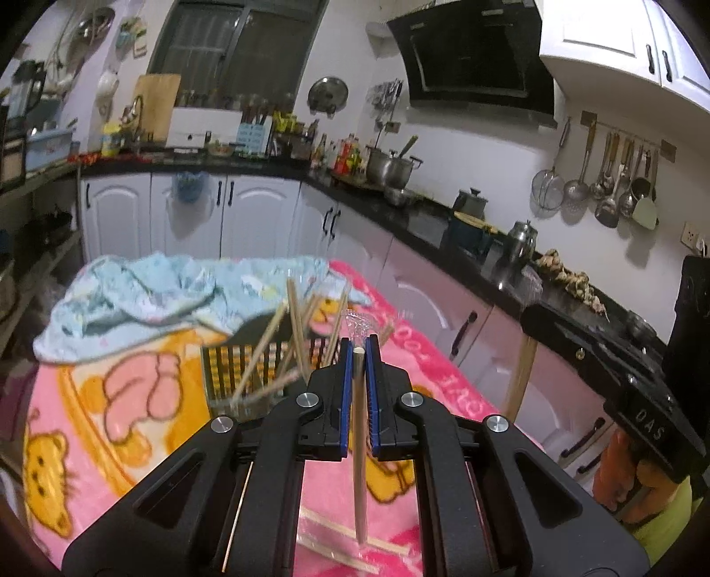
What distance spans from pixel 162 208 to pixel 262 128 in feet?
3.02

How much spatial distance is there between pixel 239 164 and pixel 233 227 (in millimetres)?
343

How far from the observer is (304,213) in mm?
1404

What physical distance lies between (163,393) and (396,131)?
1.80 metres

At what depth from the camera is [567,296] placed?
637mm

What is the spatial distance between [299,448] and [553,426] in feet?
2.01

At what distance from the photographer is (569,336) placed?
0.10 meters

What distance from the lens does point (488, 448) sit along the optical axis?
2.17 inches

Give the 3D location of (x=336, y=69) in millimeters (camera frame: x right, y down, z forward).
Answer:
(-135, -1587, 1582)

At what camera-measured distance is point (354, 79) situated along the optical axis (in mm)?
1673

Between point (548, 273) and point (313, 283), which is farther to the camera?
point (548, 273)

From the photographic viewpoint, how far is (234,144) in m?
1.47

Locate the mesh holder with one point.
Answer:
(231, 377)

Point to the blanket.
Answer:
(133, 426)

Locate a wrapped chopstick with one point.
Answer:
(358, 448)

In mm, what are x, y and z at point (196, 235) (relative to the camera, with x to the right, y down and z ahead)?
(-843, -255, 1268)

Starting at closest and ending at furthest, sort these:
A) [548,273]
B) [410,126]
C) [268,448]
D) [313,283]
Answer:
[268,448]
[313,283]
[548,273]
[410,126]

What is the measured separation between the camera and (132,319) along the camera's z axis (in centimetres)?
37.8

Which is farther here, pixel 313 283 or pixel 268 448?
pixel 313 283

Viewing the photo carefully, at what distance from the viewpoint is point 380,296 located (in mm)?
735
